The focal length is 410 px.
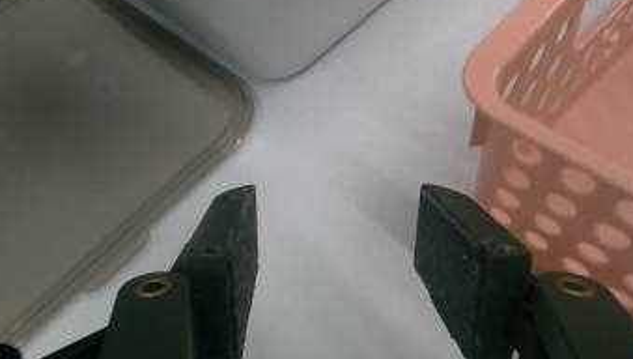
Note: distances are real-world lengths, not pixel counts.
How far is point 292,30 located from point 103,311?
17.3cm

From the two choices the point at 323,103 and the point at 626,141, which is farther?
the point at 323,103

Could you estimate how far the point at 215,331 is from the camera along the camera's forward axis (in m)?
0.07

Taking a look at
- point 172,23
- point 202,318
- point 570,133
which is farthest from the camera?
point 172,23

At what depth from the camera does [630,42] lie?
203mm

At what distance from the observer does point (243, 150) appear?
22.8 cm

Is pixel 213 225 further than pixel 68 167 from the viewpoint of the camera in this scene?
No

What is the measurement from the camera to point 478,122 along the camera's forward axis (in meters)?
0.13

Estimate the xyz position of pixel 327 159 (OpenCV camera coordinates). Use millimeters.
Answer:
(6, -10, 214)

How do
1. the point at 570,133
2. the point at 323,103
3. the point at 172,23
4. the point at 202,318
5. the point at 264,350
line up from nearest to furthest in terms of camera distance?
1. the point at 202,318
2. the point at 264,350
3. the point at 570,133
4. the point at 323,103
5. the point at 172,23

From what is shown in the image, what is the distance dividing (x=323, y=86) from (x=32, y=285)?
193 millimetres

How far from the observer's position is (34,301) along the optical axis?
7.90 inches

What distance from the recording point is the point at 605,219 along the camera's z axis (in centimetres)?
11.3

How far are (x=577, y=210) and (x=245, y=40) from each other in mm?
173

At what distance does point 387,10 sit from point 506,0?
0.229 feet

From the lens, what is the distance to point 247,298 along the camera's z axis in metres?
0.09

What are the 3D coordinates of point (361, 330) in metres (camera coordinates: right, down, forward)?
(0.019, 0.063, 0.168)

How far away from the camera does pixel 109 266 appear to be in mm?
204

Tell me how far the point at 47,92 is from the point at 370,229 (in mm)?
253

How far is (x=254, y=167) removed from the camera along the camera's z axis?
0.723ft

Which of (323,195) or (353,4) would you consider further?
(353,4)

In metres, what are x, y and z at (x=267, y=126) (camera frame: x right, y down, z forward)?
(-0.028, -0.030, 0.233)

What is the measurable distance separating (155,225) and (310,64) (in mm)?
131
